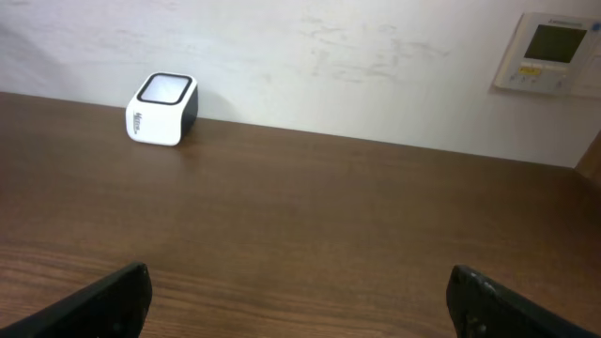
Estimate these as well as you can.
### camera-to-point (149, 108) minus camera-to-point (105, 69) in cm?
-10.8 centimeters.

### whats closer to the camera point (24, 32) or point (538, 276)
Point (538, 276).

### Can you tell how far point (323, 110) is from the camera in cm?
60.4 centimeters.

